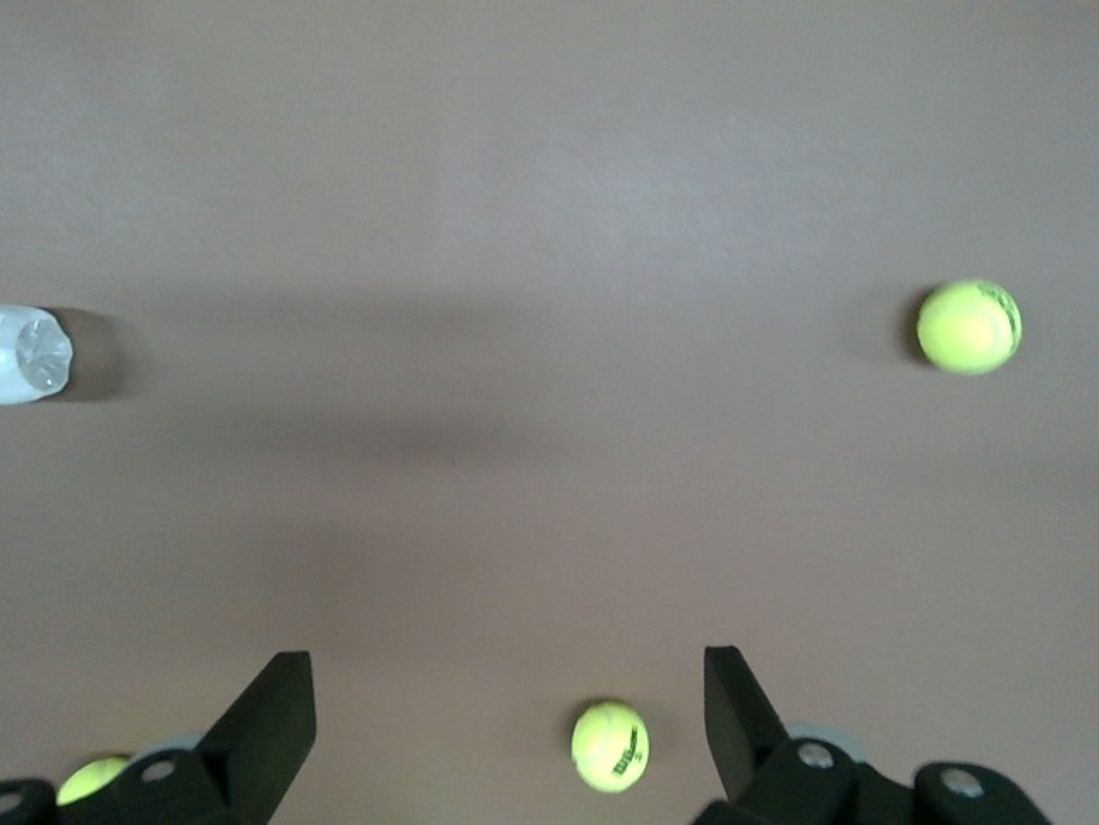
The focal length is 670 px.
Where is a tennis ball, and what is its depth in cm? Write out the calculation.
Location: (971, 322)
Opposite edges: (969, 281), (969, 373)
Apparent span = 373 - 281 = 92 px
Real span ≈ 6.8 cm
Distance from the camera = focal length × real span / apparent span = 670 × 6.8 / 92 = 49.5 cm
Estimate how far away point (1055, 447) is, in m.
0.552
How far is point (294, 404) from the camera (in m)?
0.538
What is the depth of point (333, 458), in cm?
55.0
